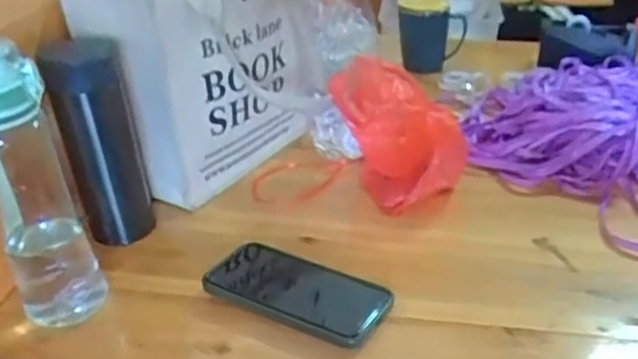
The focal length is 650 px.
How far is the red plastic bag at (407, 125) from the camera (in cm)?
72.3
